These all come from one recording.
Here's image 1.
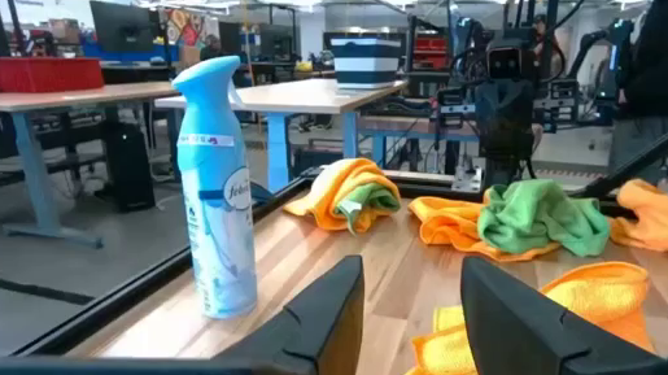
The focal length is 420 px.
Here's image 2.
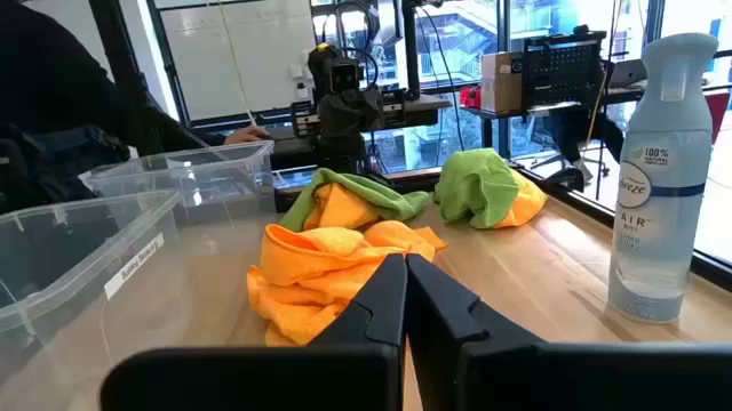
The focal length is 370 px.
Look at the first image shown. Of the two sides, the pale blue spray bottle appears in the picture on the left.
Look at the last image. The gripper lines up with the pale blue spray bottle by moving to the right.
